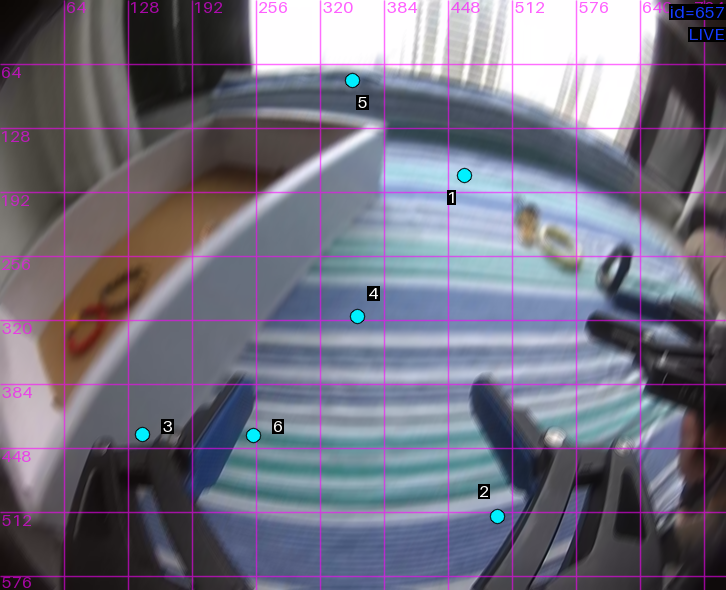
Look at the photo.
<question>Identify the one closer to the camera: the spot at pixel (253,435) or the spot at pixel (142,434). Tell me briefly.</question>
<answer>It's the spot at pixel (142,434).</answer>
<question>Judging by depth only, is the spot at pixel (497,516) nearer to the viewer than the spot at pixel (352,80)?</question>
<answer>Yes</answer>
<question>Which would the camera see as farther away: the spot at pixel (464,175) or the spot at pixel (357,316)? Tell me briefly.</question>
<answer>It would be the spot at pixel (464,175).</answer>
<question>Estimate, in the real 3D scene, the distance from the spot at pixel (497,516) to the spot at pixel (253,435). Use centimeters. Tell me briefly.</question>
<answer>I get 18.3 centimetres.</answer>
